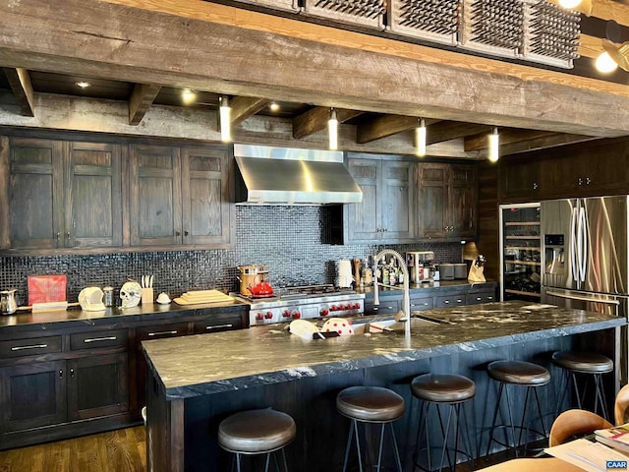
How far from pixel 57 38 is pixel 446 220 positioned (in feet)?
15.7

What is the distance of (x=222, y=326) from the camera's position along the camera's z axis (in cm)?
421

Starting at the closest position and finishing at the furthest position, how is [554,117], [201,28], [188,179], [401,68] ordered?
1. [201,28]
2. [401,68]
3. [554,117]
4. [188,179]

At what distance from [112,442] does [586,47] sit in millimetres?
4742

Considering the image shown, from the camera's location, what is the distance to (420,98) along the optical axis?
2822 millimetres

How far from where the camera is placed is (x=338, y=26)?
103 inches

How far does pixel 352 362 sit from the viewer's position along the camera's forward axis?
7.63 feet

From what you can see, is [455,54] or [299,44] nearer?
[299,44]

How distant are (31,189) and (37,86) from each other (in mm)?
829

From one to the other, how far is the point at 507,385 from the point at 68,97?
163 inches

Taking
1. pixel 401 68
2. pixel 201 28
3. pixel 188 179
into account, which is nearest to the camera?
pixel 201 28

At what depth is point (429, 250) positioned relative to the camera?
20.2ft

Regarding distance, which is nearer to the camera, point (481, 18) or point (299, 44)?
point (299, 44)

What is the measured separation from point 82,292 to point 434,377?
10.1 feet

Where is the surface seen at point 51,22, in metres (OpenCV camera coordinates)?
(-1.08, -0.88, 1.92)

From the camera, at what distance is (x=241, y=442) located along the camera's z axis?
2074 mm

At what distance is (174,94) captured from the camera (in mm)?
3857

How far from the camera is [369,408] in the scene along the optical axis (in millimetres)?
2365

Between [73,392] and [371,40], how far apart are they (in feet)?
11.3

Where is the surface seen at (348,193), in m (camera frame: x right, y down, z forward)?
(0.35, -0.44, 4.82)

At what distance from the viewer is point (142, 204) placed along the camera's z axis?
13.9 ft

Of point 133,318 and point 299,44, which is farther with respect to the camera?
point 133,318

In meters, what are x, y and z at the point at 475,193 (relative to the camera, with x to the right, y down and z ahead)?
(2.08, -0.55, 6.03)
